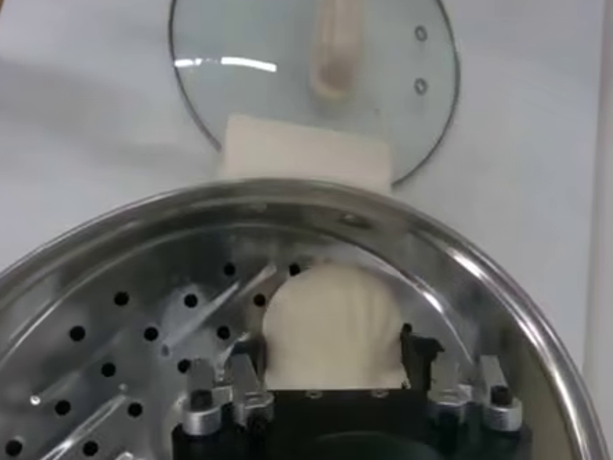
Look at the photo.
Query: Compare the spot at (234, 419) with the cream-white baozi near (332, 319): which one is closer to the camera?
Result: The spot at (234, 419).
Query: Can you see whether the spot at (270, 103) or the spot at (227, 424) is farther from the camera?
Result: The spot at (270, 103).
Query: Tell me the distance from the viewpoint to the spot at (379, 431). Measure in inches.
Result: Approximately 5.7 inches.
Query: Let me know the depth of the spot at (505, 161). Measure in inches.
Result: Approximately 18.5 inches.
